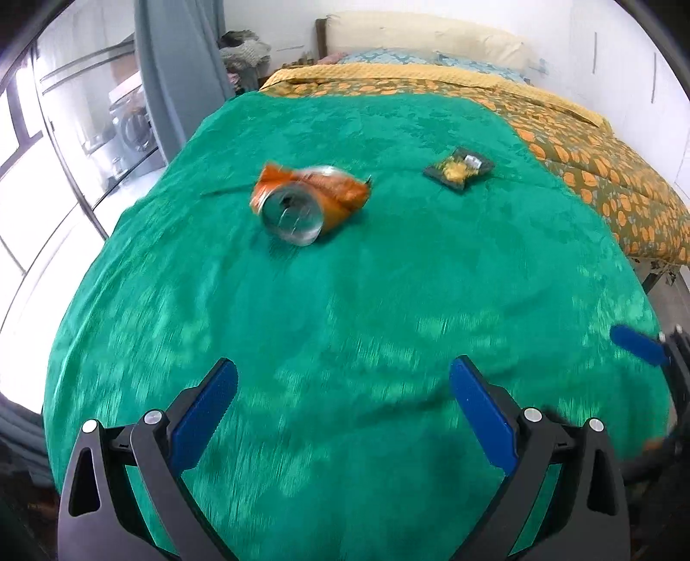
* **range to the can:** 18 cm
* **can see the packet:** true
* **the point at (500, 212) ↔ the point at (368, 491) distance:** 26 cm
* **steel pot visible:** false
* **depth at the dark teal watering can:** can't see any dark teal watering can
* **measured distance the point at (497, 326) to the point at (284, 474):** 15 cm
